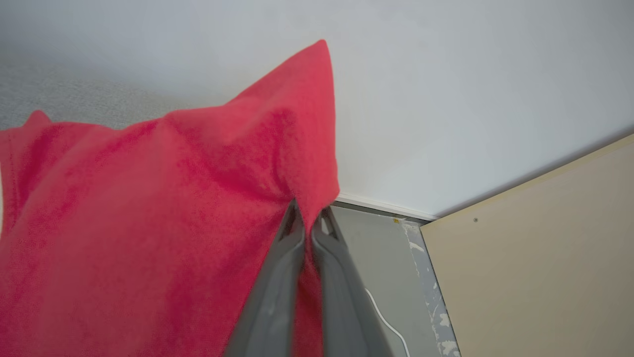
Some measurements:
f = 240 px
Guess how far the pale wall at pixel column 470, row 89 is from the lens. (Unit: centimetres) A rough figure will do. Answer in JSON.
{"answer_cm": 38}
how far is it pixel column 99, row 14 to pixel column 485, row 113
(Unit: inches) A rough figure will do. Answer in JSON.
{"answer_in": 23}
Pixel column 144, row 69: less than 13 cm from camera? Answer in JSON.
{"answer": false}
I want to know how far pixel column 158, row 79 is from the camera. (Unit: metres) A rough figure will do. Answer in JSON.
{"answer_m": 0.32}
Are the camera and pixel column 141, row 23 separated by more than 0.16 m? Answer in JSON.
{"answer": true}
